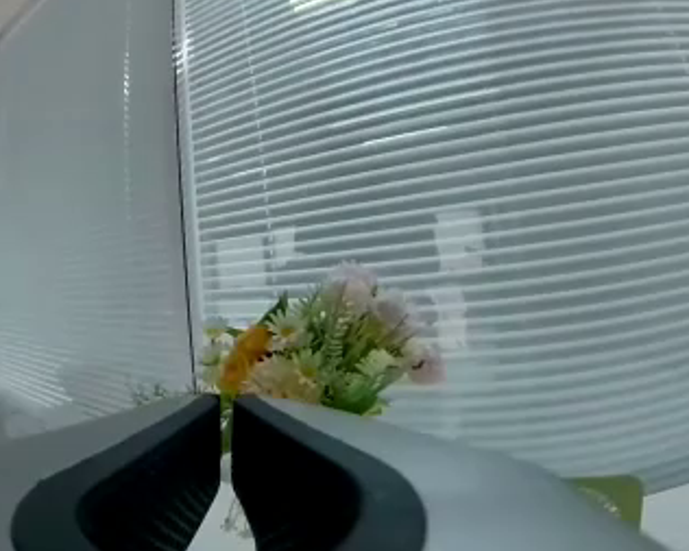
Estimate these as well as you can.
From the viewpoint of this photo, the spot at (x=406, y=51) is 44.5 cm away.
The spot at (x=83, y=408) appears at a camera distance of 63.3 cm.
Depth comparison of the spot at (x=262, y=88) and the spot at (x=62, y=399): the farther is the spot at (x=62, y=399).
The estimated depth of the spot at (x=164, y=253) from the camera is 55.6 cm.
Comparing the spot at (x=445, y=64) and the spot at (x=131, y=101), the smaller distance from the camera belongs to the spot at (x=445, y=64).
